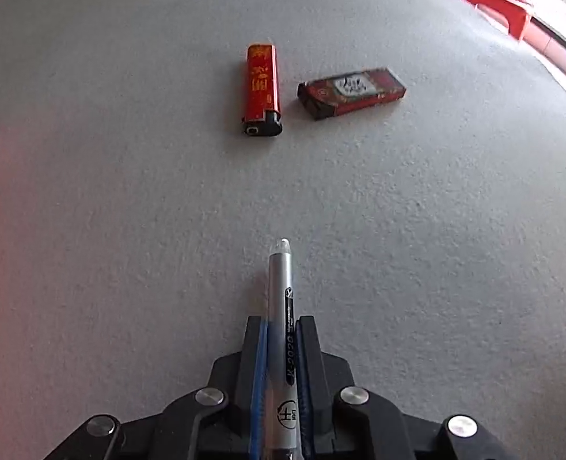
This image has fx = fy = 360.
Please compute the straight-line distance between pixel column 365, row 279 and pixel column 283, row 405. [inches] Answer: Estimated: 2.4 inches.
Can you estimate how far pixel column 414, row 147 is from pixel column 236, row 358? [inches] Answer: It comes to 5.7 inches.
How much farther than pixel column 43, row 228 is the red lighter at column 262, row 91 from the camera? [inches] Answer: 1.6 inches.
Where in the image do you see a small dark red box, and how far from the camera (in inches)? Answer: column 351, row 91, 7.3 inches
